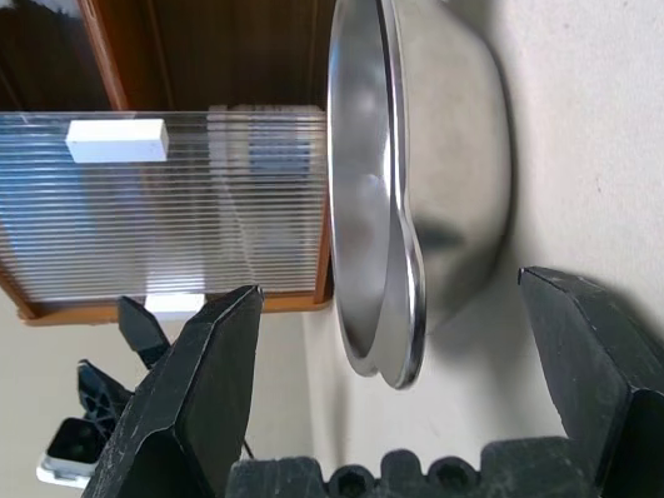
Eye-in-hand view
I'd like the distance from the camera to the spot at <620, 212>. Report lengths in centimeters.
~9.6 cm.
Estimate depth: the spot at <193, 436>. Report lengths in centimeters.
~6.7 cm.
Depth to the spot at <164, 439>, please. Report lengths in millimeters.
~64 mm.
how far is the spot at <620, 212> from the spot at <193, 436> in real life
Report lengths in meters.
~0.088 m.
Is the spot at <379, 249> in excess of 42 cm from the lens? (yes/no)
No.
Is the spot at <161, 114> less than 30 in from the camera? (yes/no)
Yes.
